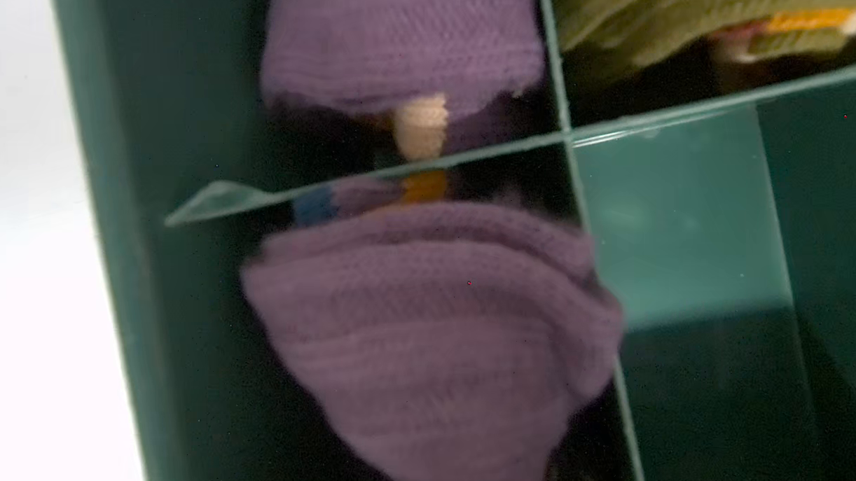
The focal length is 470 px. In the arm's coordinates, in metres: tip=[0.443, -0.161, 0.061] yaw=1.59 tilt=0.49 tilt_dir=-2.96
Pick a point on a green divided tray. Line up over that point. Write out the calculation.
Green divided tray: pixel (815, 218)
Where the gripper would land: (468, 448)
Gap right in the image ≈ 0.082 m
Gap up in the image ≈ 0.041 m
Image right, in the arm's axes = (cos(yaw), sin(yaw)) = (cos(1.59), sin(1.59)) = (-0.019, 1.000)
Image up, in the arm's axes = (-sin(yaw), cos(yaw)) = (-1.000, -0.019)
Move = gap right * image right + gap up * image up = 0.082 * (-0.019, 1.000) + 0.041 * (-1.000, -0.019) = (-0.043, 0.081) m
Target = tip + move = (0.443, -0.161) + (-0.043, 0.081) = (0.400, -0.080) m
Distance to move = sqrt((-0.043)^2 + 0.081^2) = 0.092 m
Lined up to begin with (within 0.02 m)? 0.092 >= 0.02, so no
